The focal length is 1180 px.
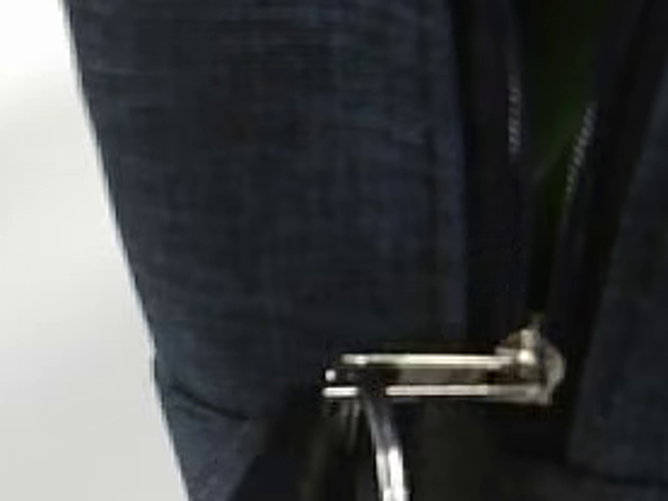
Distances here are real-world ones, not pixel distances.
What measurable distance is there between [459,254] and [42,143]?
0.26 meters

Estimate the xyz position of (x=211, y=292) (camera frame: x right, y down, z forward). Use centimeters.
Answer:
(-1.2, 0.4, 11.9)

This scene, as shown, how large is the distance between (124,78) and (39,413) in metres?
0.17

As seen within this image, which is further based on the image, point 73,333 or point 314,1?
point 73,333

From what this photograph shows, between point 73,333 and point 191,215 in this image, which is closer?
point 191,215

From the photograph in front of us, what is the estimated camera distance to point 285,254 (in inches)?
4.44

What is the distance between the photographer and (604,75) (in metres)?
0.09

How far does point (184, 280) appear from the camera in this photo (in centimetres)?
11.9

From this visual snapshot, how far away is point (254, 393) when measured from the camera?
126 millimetres

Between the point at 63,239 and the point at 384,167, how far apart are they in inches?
8.54

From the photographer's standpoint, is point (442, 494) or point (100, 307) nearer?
point (442, 494)

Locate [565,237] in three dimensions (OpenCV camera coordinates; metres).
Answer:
(0.021, -0.001, 0.104)

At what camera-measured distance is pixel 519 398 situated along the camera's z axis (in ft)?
0.37

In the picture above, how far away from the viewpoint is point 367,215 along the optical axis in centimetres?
10.7

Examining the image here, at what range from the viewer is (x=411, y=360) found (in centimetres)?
11.4

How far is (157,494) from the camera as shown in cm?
23.8

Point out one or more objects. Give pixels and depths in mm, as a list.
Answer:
- zipper slider (444, 374): 114 mm

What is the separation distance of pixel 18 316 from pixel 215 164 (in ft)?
0.63
